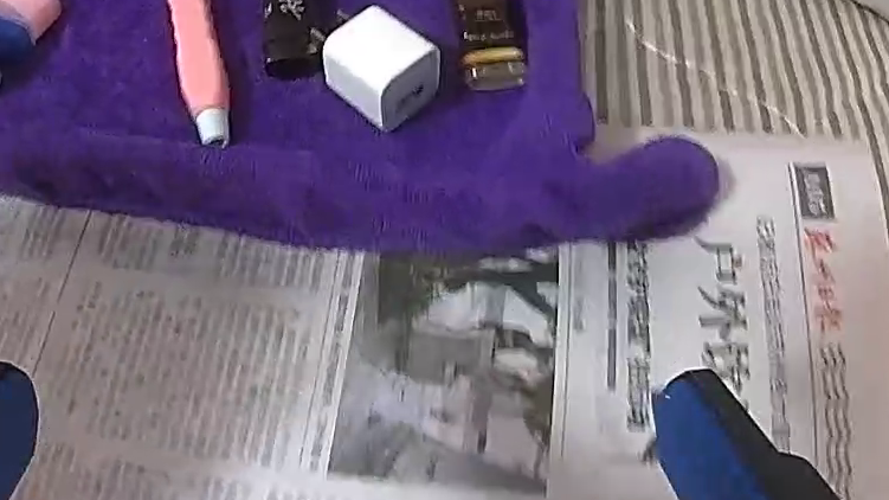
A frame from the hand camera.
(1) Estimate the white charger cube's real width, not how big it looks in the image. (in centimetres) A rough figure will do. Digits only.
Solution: 4
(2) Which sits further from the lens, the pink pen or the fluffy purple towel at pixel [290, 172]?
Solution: pink pen
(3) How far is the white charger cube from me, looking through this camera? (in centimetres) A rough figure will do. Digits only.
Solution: 23
